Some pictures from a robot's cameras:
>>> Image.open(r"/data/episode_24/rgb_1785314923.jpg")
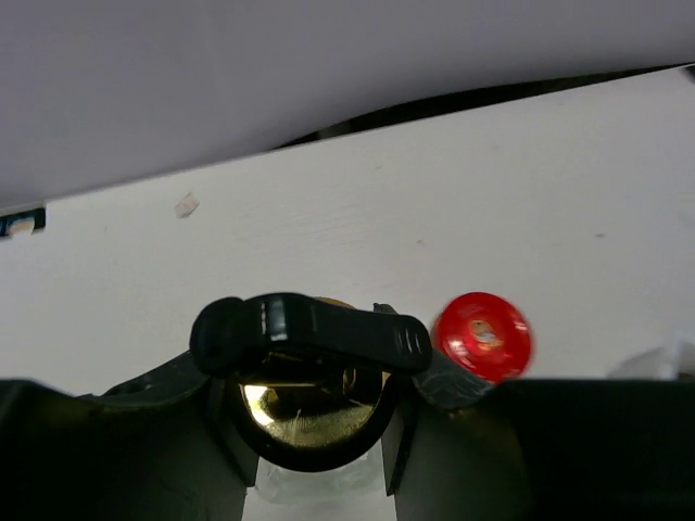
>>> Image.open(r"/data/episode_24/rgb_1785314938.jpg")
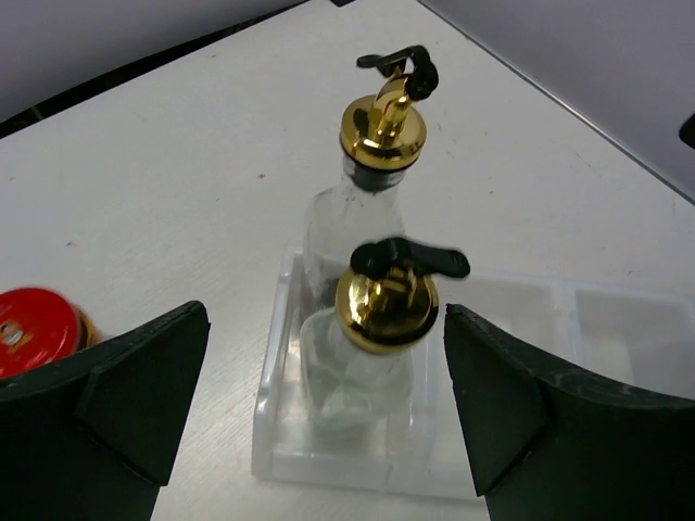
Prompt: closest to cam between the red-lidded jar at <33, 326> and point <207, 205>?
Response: the red-lidded jar at <33, 326>

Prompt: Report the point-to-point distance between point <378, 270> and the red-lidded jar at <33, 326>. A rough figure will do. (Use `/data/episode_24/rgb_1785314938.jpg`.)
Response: 24 centimetres

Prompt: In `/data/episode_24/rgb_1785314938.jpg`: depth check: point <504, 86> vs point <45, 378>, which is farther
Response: point <504, 86>

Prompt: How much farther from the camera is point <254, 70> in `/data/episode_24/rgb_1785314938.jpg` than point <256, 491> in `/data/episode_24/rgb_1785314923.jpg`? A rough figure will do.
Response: 20 centimetres

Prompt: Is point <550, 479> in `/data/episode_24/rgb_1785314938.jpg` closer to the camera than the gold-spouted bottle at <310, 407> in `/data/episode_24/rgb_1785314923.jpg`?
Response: yes

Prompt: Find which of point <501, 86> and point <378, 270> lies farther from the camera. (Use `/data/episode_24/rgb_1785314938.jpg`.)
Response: point <501, 86>

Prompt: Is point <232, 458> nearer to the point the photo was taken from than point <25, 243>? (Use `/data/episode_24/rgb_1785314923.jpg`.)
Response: yes

